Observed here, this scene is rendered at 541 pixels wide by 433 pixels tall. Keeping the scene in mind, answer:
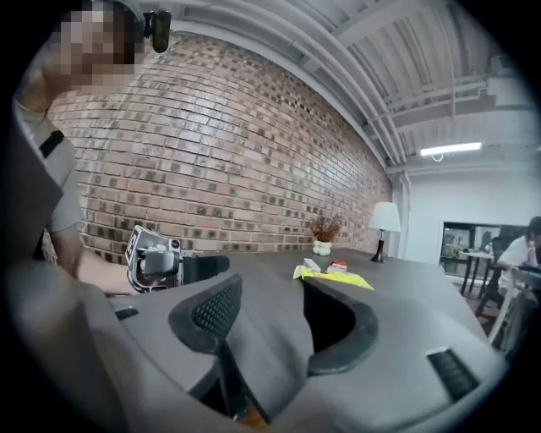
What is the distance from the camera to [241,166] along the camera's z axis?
0.692 metres

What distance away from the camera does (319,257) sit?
664mm

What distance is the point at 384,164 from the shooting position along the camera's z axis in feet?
7.417

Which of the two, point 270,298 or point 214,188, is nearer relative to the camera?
point 270,298

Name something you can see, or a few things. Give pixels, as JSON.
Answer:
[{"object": "yellow bag", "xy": [334, 277]}]

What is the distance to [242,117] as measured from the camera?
2.211 ft

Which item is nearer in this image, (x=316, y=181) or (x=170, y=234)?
(x=170, y=234)

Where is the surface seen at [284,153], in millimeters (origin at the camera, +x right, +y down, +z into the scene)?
(89, -426, 839)

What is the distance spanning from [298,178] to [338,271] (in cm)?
68.5

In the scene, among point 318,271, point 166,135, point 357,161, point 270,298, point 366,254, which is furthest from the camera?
point 357,161

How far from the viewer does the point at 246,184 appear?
0.712m

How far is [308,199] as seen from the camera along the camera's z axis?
96.1 cm

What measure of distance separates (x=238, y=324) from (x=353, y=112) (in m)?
2.904

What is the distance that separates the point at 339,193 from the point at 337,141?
1.935 feet

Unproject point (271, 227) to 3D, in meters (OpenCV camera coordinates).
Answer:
(0.000, 0.086, 0.806)

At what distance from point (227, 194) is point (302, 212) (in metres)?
0.546

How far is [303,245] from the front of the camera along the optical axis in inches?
37.41

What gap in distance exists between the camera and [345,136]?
1.298 meters
